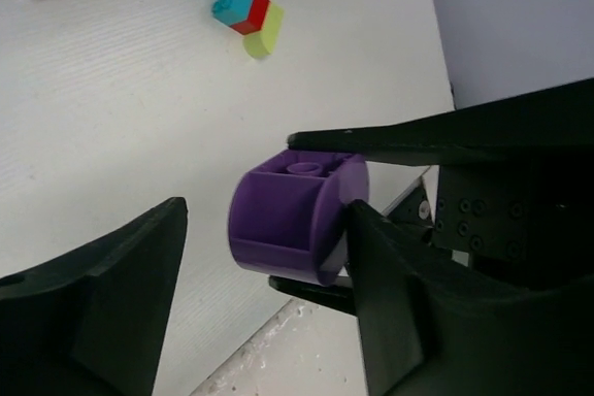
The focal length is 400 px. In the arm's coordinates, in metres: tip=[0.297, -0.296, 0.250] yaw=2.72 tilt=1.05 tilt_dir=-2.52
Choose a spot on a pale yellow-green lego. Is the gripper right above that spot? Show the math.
Pale yellow-green lego: at (259, 43)
Going straight down, the gripper lands at: (262, 206)
Offset right in the image ≈ 0.149 m
Offset up in the image ≈ 0.120 m
Image right, in the arm's axes = (cos(yaw), sin(yaw)) = (cos(2.72), sin(2.72)) = (-0.912, 0.409)
Image up, in the arm's axes = (-sin(yaw), cos(yaw)) = (-0.409, -0.912)
Move = offset right × image right + offset up × image up = 0.149 × (-0.912, 0.409) + 0.120 × (-0.409, -0.912) = (-0.185, -0.048) m
Goal = tip + move = (0.297, -0.296) + (-0.185, -0.048) = (0.112, -0.344) m
Distance to move = √((-0.185)² + (-0.048)²) = 0.191 m
Lined up (within 0.02 m)? 0.191 ≥ 0.02, so no
